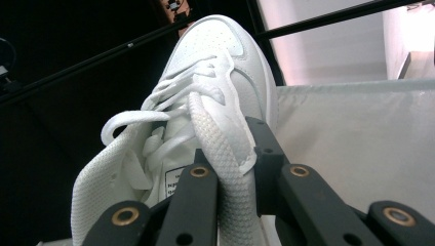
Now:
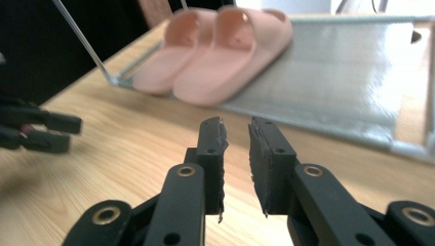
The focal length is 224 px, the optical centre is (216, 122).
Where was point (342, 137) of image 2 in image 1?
out of view
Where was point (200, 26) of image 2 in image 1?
hidden
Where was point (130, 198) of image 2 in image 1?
out of view
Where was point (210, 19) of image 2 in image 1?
hidden
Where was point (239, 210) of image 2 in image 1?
out of view
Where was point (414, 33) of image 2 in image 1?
out of view
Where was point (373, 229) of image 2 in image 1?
on the gripper
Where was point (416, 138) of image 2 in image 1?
out of view
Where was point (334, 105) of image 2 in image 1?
out of view
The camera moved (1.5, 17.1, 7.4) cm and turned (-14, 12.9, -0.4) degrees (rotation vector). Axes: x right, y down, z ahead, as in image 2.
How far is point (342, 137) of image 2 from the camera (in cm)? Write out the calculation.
Match in image 1: out of view, so can't triangulate
Depth ≈ 22.1 cm
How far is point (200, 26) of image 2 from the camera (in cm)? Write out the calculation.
Match in image 1: hidden, so can't triangulate
Depth ≈ 36.6 cm
